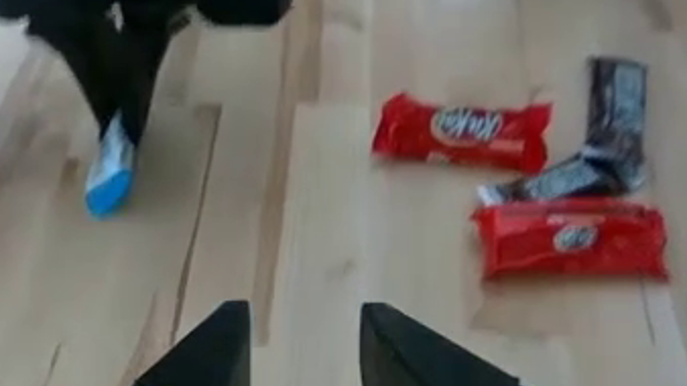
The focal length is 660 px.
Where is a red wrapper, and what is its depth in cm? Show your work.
Position in the image: (425, 131)
Edges: (378, 126), (544, 138)
Apparent size = √((544 − 378)² + (138 − 126)²) = 166 px
True size ≈ 8.4 cm
Distance from the camera = focal length × true size / apparent size = 660 × 8.4 / 166 = 33.4 cm
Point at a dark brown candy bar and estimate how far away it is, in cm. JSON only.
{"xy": [618, 76], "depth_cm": 36.2}
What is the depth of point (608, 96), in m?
0.354
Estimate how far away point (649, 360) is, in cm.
27.6
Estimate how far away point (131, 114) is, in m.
0.357
